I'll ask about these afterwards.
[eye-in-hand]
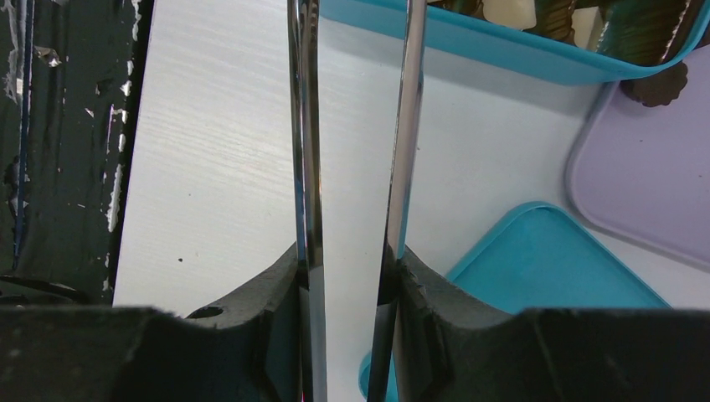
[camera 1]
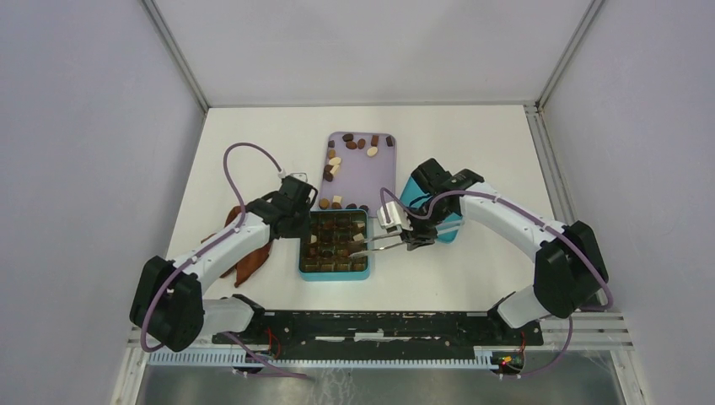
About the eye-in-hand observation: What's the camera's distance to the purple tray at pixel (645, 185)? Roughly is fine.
221 millimetres from the camera.
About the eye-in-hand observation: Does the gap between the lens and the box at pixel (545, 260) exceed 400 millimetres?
no
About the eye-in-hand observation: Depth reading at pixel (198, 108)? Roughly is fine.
Roughly 220 millimetres.
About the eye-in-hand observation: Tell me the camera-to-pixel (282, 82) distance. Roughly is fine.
Roughly 215 millimetres.
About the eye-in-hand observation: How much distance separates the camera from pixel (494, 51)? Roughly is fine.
180 millimetres from the camera.
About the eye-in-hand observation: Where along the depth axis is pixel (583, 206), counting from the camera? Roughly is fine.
225 millimetres.
